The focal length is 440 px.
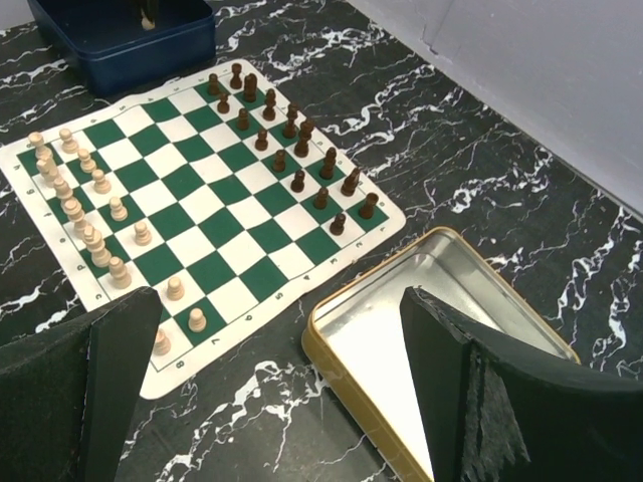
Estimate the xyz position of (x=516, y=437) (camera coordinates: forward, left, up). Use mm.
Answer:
(73, -33, -33)

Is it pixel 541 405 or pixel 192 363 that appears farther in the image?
pixel 192 363

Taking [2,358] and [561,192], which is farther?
[561,192]

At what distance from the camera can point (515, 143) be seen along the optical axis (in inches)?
24.31

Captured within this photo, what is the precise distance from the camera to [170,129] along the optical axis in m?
0.51

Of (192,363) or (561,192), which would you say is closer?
(192,363)

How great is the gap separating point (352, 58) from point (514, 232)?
0.34m

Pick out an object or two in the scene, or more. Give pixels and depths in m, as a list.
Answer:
- silver tin (373, 346): 0.420 m

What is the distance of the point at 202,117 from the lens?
1.754 feet

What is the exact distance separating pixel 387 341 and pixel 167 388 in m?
0.21

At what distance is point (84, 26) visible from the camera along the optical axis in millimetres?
583

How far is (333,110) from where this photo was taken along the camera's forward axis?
23.04 inches

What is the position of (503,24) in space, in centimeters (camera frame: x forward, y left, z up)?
(60.5, -24.8, 29.6)

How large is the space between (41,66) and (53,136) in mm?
127

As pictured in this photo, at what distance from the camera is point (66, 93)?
51.7cm

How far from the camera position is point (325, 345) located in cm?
35.9

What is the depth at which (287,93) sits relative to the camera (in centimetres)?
58.7

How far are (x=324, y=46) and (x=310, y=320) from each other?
1.510 feet
